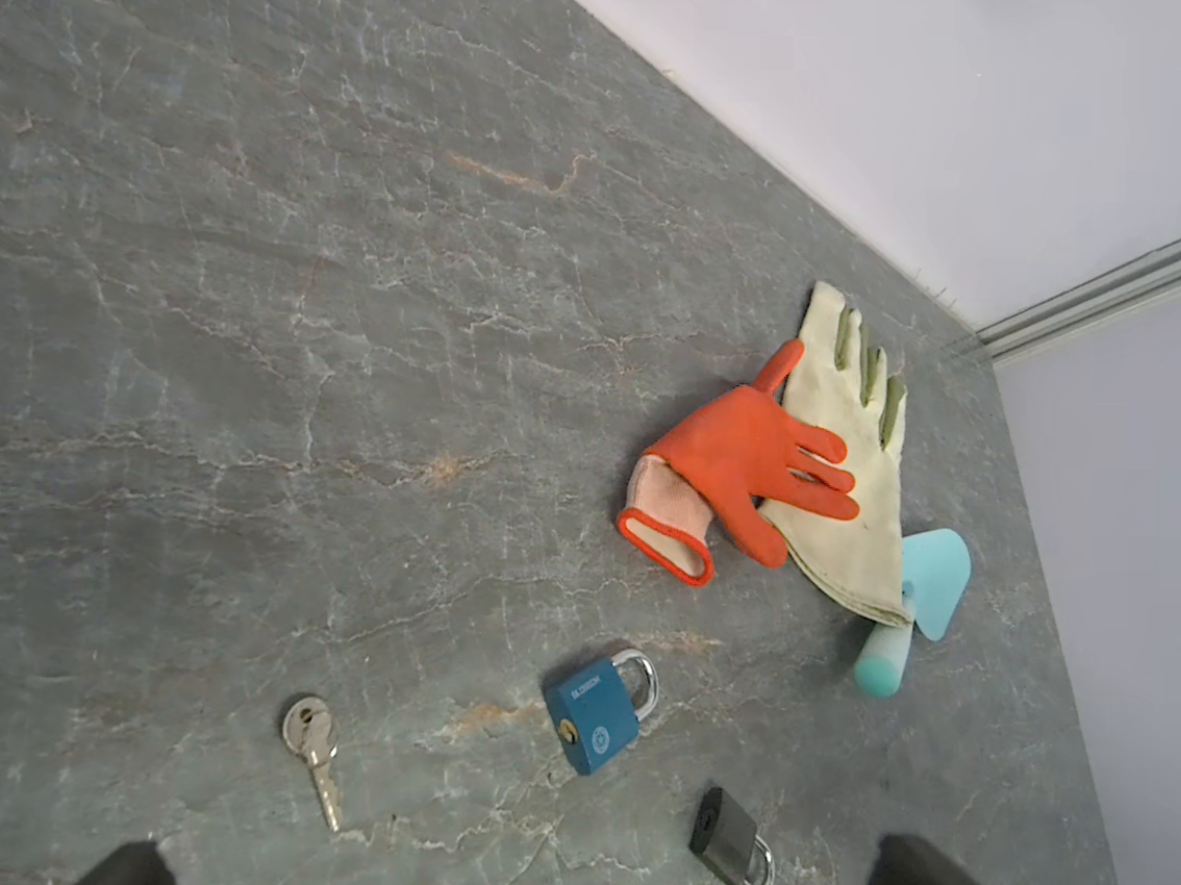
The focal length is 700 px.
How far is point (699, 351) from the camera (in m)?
0.456
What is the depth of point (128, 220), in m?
0.263
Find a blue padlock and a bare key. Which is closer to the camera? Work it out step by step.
Blue padlock: at (599, 714), depth ≈ 30.6 cm
Bare key: at (312, 752), depth ≈ 24.5 cm
Comparison: 24.5 < 30.6
Answer: bare key
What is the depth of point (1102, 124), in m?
0.604
